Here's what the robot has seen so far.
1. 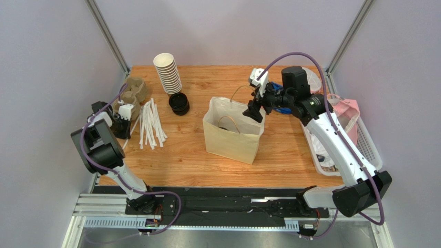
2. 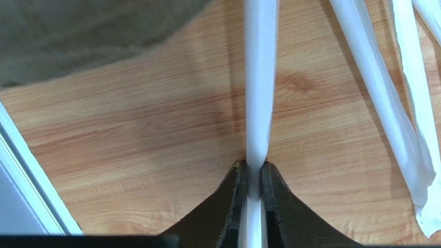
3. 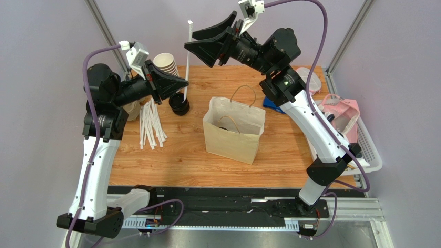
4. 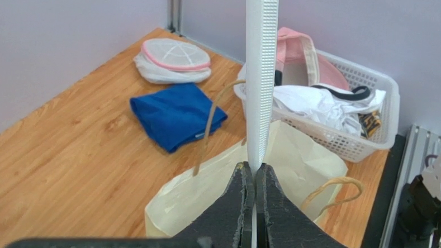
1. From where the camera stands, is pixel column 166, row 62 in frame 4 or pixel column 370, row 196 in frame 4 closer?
pixel column 370, row 196 in frame 4
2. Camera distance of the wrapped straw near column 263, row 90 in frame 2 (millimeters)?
135
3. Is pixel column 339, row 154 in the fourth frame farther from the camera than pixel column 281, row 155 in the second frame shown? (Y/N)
Y
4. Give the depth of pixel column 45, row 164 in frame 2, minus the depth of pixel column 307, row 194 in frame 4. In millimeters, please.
-335
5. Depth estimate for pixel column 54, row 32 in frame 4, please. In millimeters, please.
743
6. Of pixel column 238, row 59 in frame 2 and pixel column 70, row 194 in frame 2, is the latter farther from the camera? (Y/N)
Y
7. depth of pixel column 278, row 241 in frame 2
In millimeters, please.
77
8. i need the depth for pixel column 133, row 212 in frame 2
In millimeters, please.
167
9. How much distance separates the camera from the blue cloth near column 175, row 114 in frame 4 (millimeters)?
785
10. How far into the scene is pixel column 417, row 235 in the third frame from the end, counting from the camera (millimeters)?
159
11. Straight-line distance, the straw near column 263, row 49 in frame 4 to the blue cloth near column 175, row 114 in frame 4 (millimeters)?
669
